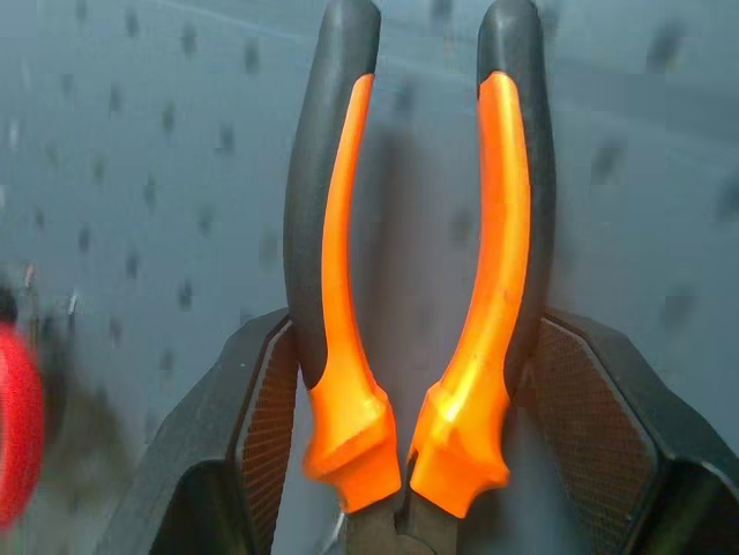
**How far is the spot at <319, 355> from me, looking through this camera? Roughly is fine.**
84 millimeters.

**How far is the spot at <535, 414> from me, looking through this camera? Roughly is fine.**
93 millimeters.

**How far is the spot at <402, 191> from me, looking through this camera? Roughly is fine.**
107 millimeters.

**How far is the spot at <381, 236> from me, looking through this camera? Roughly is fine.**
109 millimeters.

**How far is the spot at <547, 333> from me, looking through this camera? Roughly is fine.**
87 millimeters.

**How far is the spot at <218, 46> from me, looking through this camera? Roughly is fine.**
125 millimeters.

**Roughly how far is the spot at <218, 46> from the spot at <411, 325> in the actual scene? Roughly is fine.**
94 millimeters.

